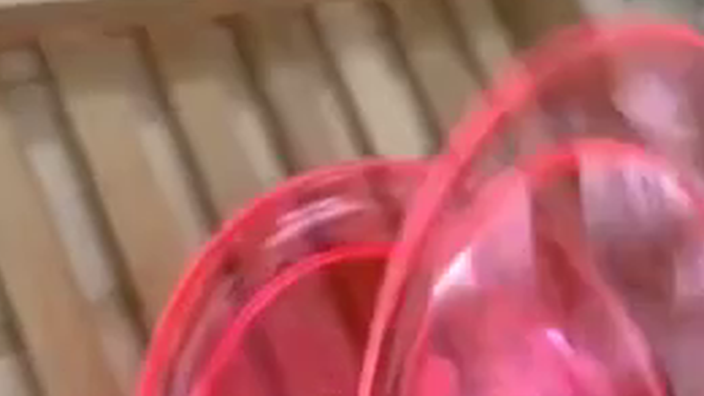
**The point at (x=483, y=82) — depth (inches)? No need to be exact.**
11 inches

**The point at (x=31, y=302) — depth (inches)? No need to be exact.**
7 inches

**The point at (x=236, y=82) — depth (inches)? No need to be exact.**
9 inches

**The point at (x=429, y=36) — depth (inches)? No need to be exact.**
11 inches

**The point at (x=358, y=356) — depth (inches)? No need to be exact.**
8 inches

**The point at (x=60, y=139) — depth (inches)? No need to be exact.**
8 inches

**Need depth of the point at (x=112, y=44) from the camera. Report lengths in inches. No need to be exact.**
8 inches

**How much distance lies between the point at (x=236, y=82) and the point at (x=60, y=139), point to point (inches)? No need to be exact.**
2 inches

